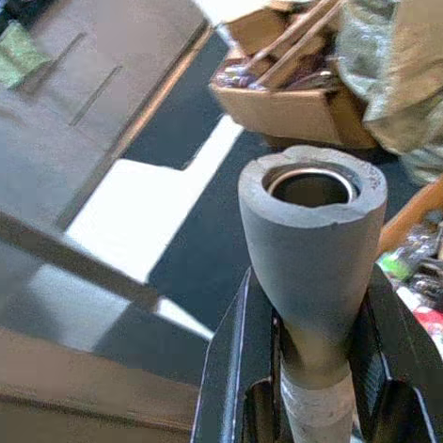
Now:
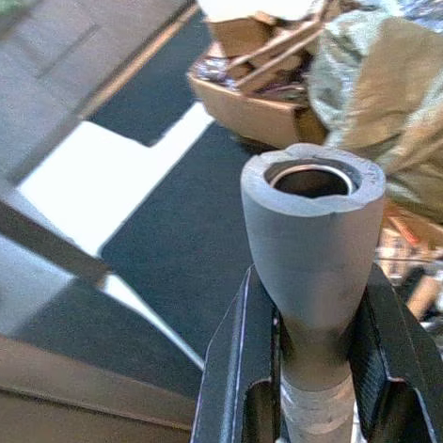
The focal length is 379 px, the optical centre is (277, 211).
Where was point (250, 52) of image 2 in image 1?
[270, 43]
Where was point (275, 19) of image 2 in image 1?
[290, 4]
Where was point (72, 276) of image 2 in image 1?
[127, 303]
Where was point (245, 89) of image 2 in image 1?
[269, 85]
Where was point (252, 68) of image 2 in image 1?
[274, 61]
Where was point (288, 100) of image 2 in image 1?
[316, 87]
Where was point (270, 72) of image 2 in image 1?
[293, 60]
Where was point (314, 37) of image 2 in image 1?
[336, 10]
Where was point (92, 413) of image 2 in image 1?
[160, 432]
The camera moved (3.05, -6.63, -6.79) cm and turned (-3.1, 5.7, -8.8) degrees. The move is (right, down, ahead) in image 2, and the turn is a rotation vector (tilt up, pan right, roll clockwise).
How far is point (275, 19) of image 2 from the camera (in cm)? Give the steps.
In image 1: (290, 4)
Lens distortion: small
Corrected for the turn = (290, 4) rotated by (3.1, -5.7, 8.8) degrees = (286, -21)
Disparity in y = -21 - 19 = -40 px
Pixels from centre = -21 - 211 = -232 px
Depth = (focal length * move down - pixels from centre * move ahead) / disparity = (379 * (-6.63) - (-232) * (-6.79)) / (-40) = (-2512.77 - 1575.28) / (-40) = -4088.05 / (-40) = 102.2 cm
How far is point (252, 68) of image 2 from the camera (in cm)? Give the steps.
In image 1: (274, 61)
Lens distortion: small
Corrected for the turn = (274, 61) rotated by (3.1, -5.7, 8.8) degrees = (261, 35)
Disparity in y = 35 - 68 = -33 px
Pixels from centre = 35 - 211 = -176 px
Depth = (focal length * move down - pixels from centre * move ahead) / disparity = (379 * (-6.63) - (-176) * (-6.79)) / (-33) = (-2512.77 - 1195.04) / (-33) = -3707.81 / (-33) = 112.4 cm
